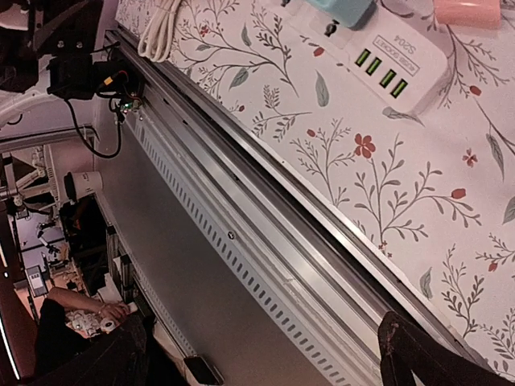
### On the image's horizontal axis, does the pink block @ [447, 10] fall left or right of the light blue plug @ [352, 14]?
right

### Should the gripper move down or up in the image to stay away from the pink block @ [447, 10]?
down

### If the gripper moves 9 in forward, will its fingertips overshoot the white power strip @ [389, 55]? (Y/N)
Y

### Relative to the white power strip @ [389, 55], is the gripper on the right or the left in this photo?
left

